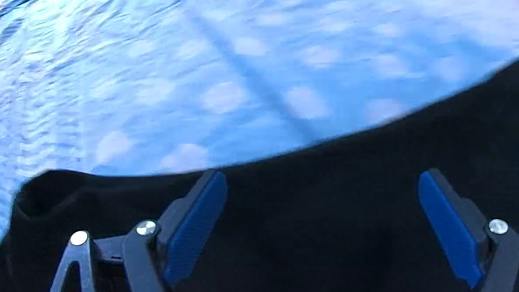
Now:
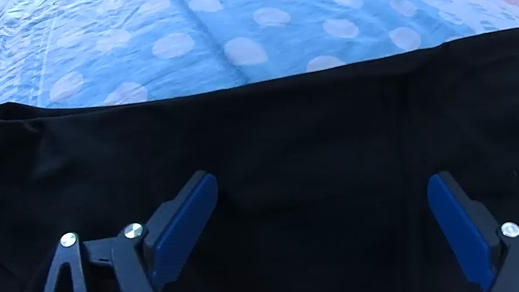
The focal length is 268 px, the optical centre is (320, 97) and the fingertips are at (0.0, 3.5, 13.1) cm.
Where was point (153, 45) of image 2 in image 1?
[202, 98]
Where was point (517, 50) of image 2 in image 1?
out of view
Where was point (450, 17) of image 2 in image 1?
[486, 38]
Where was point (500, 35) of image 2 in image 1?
out of view
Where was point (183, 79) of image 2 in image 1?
[243, 138]
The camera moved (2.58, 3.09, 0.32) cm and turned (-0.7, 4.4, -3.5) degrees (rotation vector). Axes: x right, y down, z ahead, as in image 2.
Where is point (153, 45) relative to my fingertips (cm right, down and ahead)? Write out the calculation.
In image 1: (202, 98)
Lens distortion: too large to triangulate
Depth ~ 16.6 cm
Right of the camera ~ -12.3 cm
Down from the camera ~ -3.8 cm
Offset = (right, down, depth) - fingertips = (-12.3, -3.8, 16.6) - (0.0, 3.5, 13.1) = (-12.3, -7.3, 3.5) cm
Between the fingers? no
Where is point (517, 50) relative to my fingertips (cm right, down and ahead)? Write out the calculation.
In image 1: out of view, so can't triangulate
Depth ~ 22.4 cm
Right of the camera ~ 20.8 cm
Down from the camera ~ -4.9 cm
Offset = (right, down, depth) - fingertips = (20.8, -4.9, 22.4) - (0.0, 3.5, 13.1) = (20.8, -8.4, 9.3) cm
Between the fingers? no
